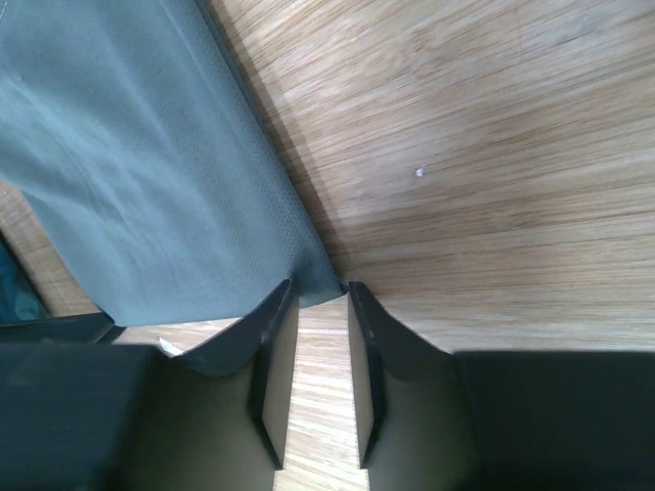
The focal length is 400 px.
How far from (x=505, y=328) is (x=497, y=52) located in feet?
0.26

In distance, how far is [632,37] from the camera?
7.9 centimetres

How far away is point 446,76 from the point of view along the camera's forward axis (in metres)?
0.10

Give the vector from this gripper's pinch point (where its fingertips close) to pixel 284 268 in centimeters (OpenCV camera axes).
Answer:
(-1.5, -0.9, 0.9)

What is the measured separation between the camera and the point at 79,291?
35.2 cm

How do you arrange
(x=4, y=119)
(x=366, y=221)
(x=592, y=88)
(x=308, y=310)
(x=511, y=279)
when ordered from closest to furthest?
1. (x=592, y=88)
2. (x=511, y=279)
3. (x=366, y=221)
4. (x=308, y=310)
5. (x=4, y=119)

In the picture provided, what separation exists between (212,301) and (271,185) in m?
0.08

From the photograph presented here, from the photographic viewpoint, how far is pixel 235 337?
93mm

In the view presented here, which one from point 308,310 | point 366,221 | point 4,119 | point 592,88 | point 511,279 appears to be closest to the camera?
point 592,88

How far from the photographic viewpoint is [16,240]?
0.40 metres

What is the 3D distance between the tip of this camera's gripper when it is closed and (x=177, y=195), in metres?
0.08

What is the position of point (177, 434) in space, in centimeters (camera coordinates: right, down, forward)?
(-1.7, 2.2, 4.6)

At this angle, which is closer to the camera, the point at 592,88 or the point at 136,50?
the point at 592,88

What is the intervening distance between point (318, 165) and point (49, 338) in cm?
25.1

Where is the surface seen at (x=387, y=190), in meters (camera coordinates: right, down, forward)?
(0.018, -0.017, 0.126)

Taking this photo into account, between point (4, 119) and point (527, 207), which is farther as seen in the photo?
point (4, 119)

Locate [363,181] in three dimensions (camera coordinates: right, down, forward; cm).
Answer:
(1.1, -2.0, 13.0)

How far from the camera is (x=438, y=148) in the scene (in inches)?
4.36

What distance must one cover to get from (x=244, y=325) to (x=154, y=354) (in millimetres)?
62

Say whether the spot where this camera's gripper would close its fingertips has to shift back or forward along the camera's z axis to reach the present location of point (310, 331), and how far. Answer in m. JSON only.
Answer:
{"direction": "forward", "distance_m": 0.032}

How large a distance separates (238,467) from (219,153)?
11.1cm

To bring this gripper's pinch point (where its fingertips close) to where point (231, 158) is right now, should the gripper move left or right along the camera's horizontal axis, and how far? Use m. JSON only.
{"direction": "left", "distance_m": 0.033}

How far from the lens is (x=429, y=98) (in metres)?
0.11

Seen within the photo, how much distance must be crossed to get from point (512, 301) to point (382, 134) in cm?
6.2

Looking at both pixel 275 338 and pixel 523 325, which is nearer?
pixel 275 338

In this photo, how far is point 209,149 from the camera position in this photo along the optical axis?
0.15 m

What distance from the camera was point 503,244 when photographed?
0.367ft
